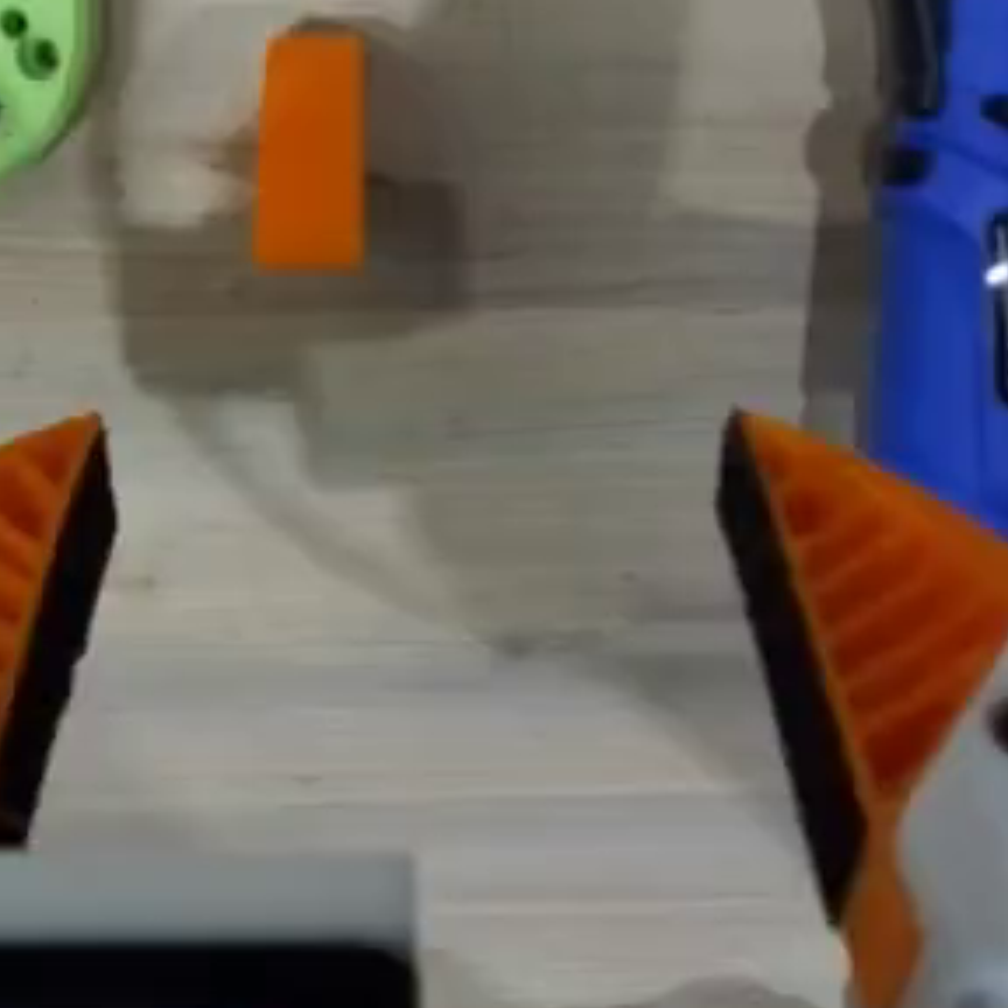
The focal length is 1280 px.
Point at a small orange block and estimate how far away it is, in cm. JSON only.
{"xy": [313, 148], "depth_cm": 24.0}
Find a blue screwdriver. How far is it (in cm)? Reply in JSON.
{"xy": [999, 162], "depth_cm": 27.7}
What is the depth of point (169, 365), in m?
0.327
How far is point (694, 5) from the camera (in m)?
0.305
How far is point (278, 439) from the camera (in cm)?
33.4
